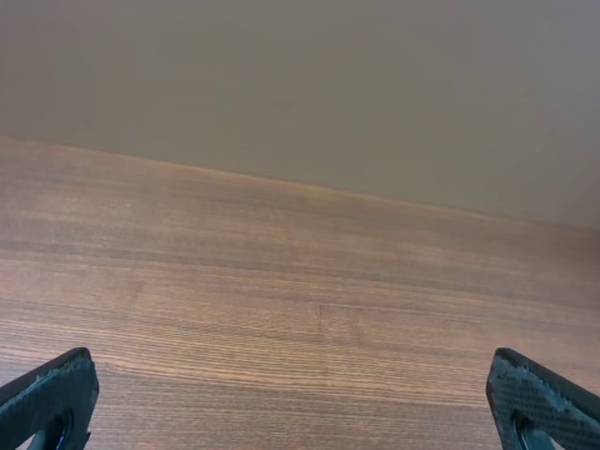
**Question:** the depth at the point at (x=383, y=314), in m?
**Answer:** 0.397 m

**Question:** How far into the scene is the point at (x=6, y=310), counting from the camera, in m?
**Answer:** 0.306 m

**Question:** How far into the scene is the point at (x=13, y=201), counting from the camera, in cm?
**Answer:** 43.1 cm

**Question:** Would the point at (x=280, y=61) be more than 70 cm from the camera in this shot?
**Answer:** No

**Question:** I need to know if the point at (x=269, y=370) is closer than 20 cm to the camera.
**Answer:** No

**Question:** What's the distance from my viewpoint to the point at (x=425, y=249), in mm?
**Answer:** 529 mm

